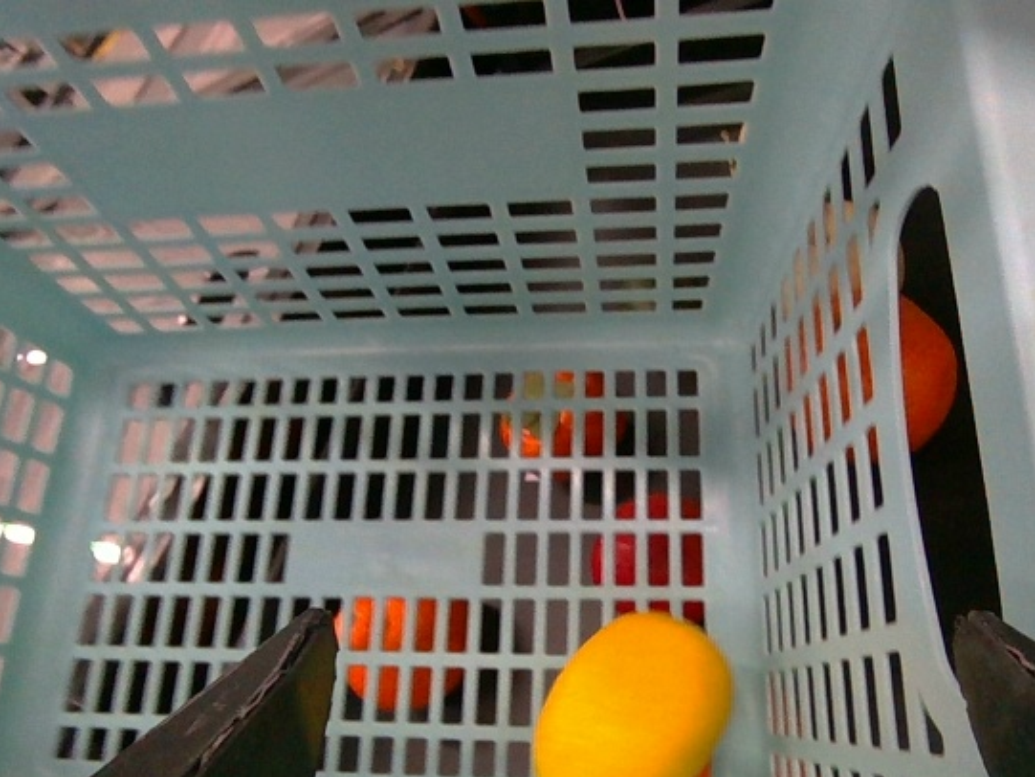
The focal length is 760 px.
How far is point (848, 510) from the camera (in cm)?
21.9
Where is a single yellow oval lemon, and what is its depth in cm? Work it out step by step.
Pixel: (632, 714)
Edge pixels: (550, 689), (710, 762)
Apparent span = sqrt((710 - 550)^2 + (762 - 689)^2) = 176 px
Real span ≈ 6.3 cm
Depth = focal length * real span / apparent span = 760 * 6.3 / 176 = 27.2 cm
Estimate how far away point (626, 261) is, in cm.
31.4
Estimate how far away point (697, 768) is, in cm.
27.3
